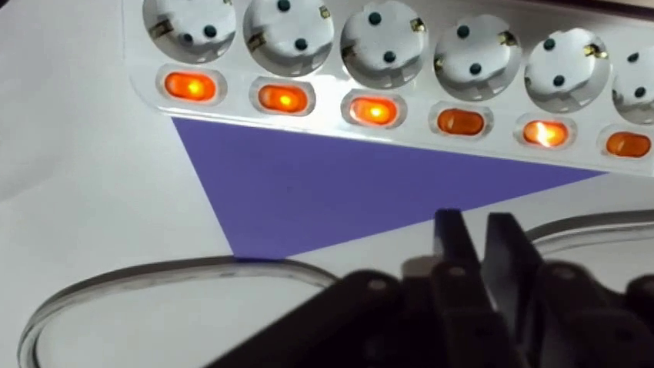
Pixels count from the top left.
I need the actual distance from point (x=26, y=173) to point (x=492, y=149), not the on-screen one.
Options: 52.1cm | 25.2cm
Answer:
25.2cm
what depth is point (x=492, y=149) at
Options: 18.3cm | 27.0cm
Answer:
27.0cm
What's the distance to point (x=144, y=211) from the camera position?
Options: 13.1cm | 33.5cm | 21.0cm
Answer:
33.5cm
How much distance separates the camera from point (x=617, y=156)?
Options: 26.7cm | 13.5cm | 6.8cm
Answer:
26.7cm
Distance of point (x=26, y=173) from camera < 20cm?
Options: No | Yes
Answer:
No
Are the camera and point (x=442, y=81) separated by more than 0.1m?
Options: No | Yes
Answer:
Yes
